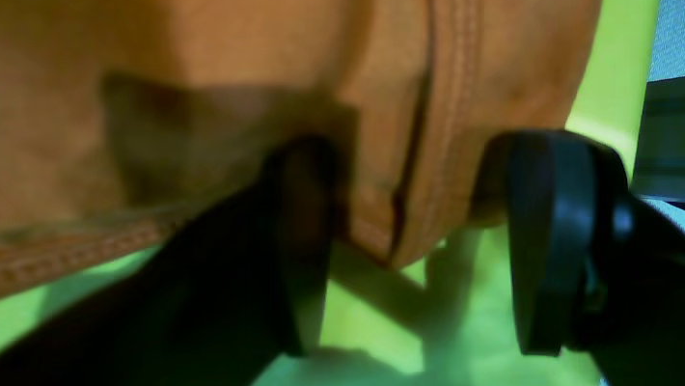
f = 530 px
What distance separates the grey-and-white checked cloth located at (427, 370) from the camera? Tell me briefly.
I don't see a grey-and-white checked cloth.
